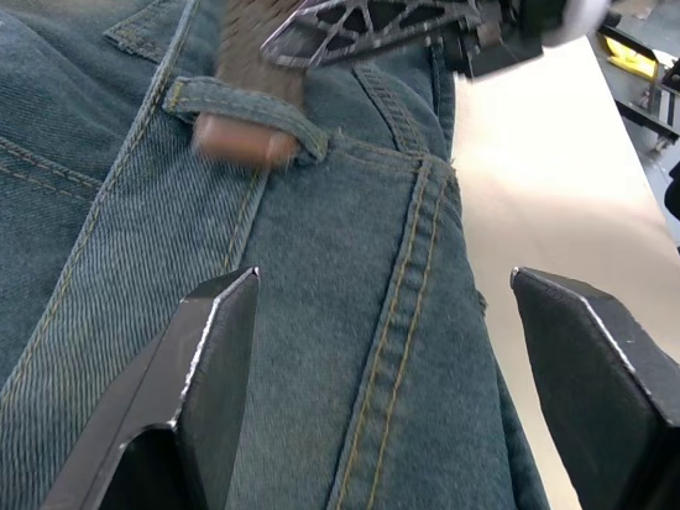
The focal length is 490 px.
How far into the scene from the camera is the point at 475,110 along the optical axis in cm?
26.3

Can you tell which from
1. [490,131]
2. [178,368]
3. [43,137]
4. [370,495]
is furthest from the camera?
[490,131]

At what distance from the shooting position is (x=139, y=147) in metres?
0.152

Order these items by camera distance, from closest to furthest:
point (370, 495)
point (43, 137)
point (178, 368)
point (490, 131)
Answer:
1. point (178, 368)
2. point (370, 495)
3. point (43, 137)
4. point (490, 131)

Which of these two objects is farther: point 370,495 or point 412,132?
point 412,132

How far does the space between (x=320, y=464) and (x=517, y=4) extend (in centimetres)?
15.6

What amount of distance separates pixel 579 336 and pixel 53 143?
0.156 m

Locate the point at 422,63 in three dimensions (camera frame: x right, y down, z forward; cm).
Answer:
(4.1, -9.6, 24.3)

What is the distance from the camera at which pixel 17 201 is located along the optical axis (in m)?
0.138

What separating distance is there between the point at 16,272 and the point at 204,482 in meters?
0.092

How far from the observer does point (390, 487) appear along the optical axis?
0.115 meters

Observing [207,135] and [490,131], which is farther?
[490,131]

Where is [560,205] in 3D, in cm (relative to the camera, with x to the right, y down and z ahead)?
(10.3, -2.3, 22.5)

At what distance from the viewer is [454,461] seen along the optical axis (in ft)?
0.394

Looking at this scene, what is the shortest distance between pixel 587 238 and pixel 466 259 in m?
0.086

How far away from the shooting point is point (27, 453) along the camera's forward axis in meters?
0.100

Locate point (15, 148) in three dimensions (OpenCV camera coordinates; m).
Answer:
(-0.098, -0.032, 0.148)

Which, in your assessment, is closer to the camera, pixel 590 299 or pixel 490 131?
pixel 590 299

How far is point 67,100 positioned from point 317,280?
106 mm

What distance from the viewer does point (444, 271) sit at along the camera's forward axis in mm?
154

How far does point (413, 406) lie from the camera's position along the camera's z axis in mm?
127

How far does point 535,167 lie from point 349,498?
0.623 ft

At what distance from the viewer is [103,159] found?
0.512 ft
